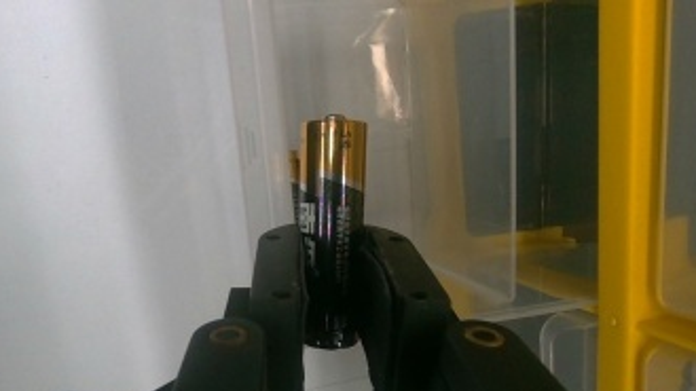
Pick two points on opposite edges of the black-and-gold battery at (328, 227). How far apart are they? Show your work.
True size ≈ 4.5 cm
Edge pixels: (322, 347), (335, 115)
Size in the image = √((335 − 322)² + (347 − 115)²) = 232 px
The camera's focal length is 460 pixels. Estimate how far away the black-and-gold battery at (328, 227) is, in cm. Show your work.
Depth = focal length × true size / size in the image = 460 × 4.5 / 232 = 8.9 cm
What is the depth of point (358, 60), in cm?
22.1
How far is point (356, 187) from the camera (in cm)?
8.7
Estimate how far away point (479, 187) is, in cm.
19.9
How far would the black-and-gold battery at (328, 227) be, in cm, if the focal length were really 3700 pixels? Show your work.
Depth = focal length × true size / size in the image = 3700 × 4.5 / 232 = 71.8 cm
